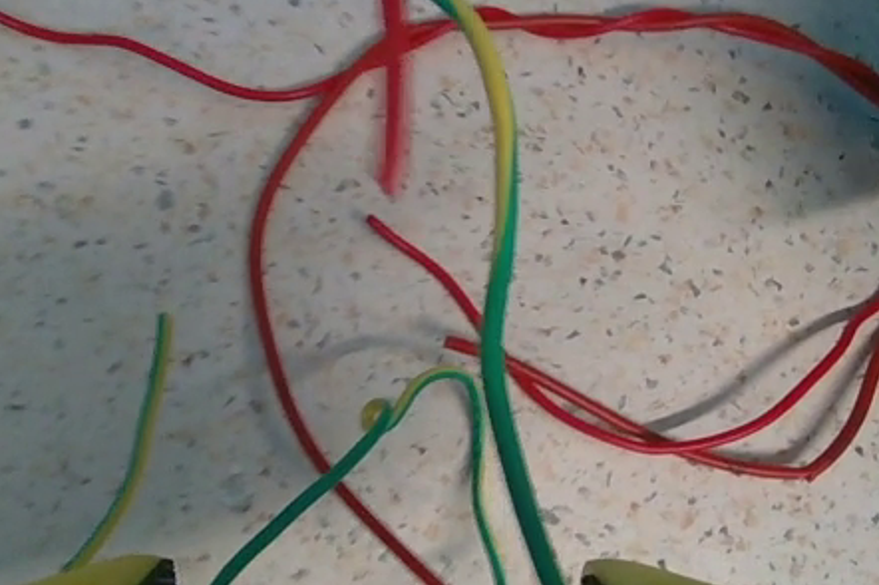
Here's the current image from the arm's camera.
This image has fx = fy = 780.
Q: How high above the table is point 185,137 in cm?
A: 0.0 centimeters.
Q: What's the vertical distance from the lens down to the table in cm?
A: 18.1 centimeters.
